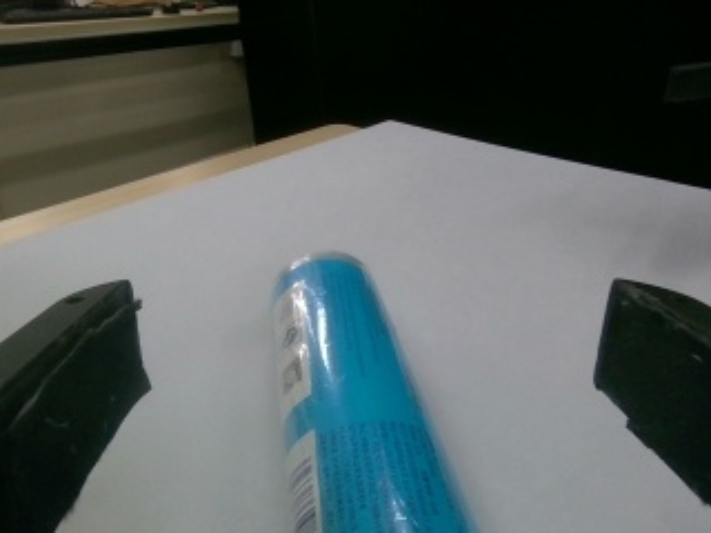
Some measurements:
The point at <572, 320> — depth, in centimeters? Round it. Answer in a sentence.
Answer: In camera coordinates, the point at <572, 320> has a depth of 31cm.
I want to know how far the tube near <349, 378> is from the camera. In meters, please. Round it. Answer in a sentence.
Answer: The range from the camera to the tube near <349, 378> is 0.18m.
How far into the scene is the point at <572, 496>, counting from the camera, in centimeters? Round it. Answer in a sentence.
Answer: The z-distance from the camera to the point at <572, 496> is 21cm.
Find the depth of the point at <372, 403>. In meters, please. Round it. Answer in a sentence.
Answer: In this image, the depth of the point at <372, 403> is roughly 0.17m.
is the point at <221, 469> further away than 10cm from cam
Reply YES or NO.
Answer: YES.
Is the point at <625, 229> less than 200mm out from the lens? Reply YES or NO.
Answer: NO.
